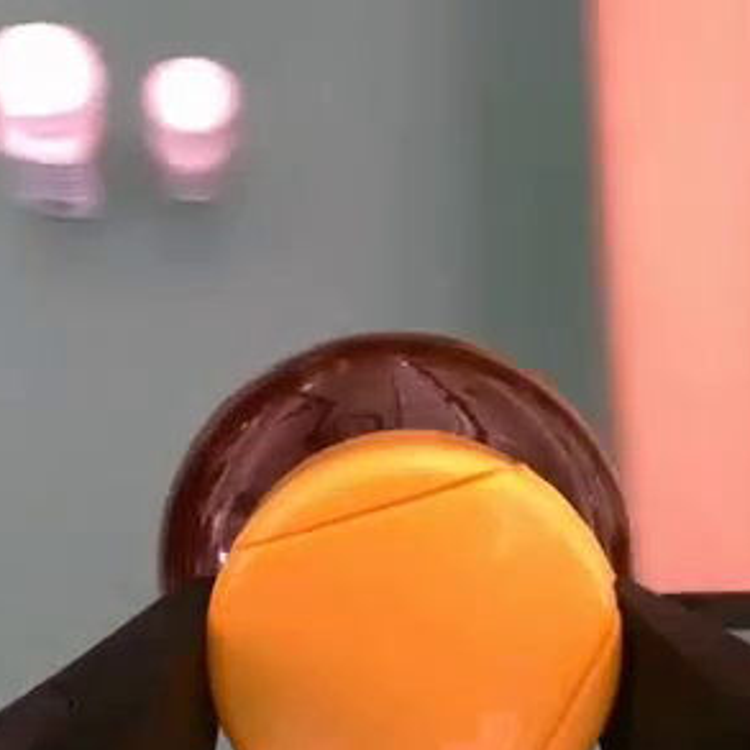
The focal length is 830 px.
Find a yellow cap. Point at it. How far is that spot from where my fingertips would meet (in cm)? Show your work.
Where the fingertips would meet: pixel (396, 606), depth ~ 10.9 cm
Yellow cap: pixel (418, 613), depth ~ 8.6 cm
Forward = object depth - fingertip depth = 8.6 - 10.9 = -2.3 cm
Right of the fingertips ~ 0.0 cm
Down from the fingertips ~ -0.3 cm
Straight-line distance = sqrt(forward**2 + right**2 + down**2) = sqrt((-2.3)**2 + 0.0**2 + (-0.3)**2) = 2.3 cm
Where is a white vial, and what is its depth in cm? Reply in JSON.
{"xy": [42, 72], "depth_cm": 32.5}
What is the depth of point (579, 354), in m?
0.425
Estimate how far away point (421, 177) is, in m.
0.425
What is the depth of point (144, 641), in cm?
8.3
